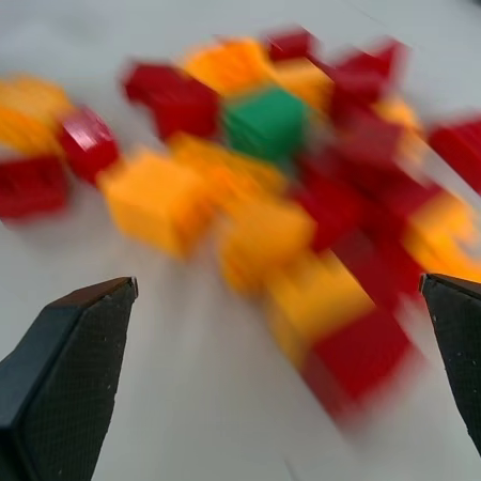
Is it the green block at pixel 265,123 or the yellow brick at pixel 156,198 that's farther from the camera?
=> The green block is the more distant one.
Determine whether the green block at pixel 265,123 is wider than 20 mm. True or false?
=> True
